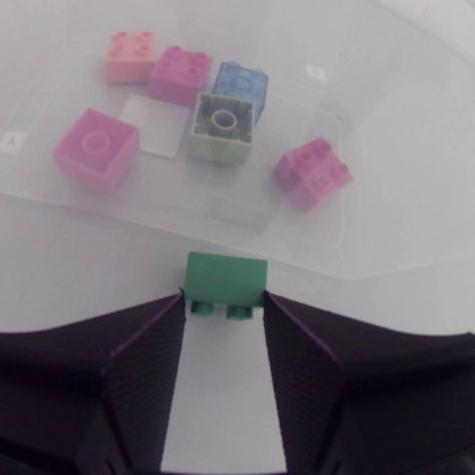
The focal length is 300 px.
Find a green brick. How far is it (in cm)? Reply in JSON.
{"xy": [224, 280], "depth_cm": 11.2}
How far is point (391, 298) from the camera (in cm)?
16.3
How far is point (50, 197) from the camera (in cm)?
13.9
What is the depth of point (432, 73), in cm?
30.1
